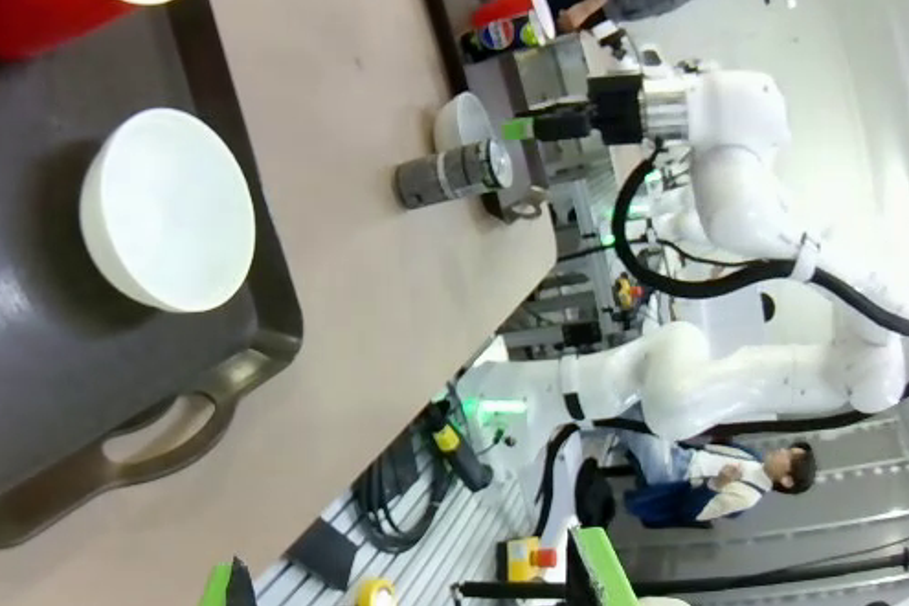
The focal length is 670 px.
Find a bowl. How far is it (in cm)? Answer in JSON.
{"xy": [166, 208], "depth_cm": 33.3}
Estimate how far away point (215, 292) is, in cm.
35.6
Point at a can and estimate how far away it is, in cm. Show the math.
Pixel: (480, 168)
Edges: (395, 189), (511, 160)
Apparent size = sqrt((511 - 395)^2 + (189 - 160)^2) = 120 px
Actual size: about 12.2 cm
Distance from the camera = focal length * actual size / apparent size = 670 * 12.2 / 120 = 68.1 cm
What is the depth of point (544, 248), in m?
1.157
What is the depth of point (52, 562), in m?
0.298
